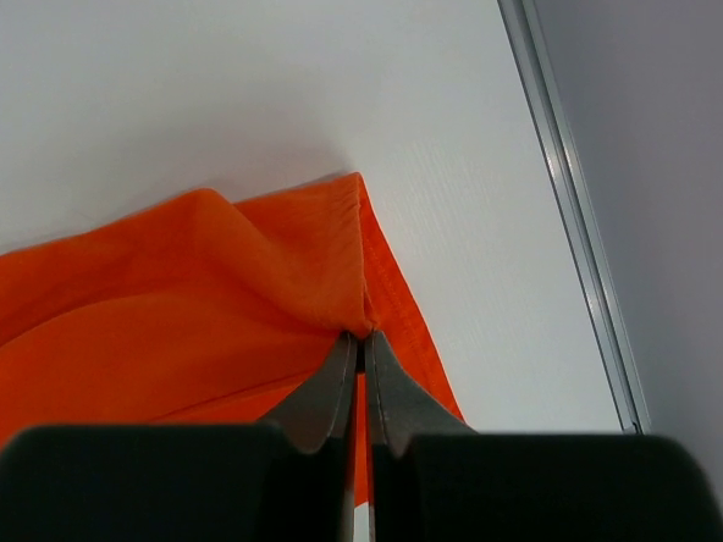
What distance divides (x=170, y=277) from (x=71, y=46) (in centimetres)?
16.1

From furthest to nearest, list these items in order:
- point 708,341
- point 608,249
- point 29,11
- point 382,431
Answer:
point 608,249
point 708,341
point 29,11
point 382,431

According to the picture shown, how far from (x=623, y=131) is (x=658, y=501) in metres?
0.42

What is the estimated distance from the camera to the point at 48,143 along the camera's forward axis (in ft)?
0.97

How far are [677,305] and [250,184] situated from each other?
0.36 metres

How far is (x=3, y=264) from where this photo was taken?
26.3 cm

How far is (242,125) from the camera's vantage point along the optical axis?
12.73 inches

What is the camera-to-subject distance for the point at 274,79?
32.6cm

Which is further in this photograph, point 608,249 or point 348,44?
point 608,249

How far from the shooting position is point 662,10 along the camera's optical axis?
1.042 ft

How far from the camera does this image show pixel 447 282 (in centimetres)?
36.7

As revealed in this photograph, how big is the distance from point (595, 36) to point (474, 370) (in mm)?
280

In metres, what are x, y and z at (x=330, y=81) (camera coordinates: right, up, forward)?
(-0.022, 0.132, 0.335)

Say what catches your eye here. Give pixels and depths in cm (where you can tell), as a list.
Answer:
- metal frame rail [573,205]: 43.3 cm
- hem [280,278]

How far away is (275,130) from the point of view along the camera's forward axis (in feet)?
1.08

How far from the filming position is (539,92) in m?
0.40

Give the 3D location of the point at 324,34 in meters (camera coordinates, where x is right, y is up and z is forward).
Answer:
(-0.026, 0.163, 0.332)

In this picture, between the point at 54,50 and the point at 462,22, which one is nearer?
the point at 54,50
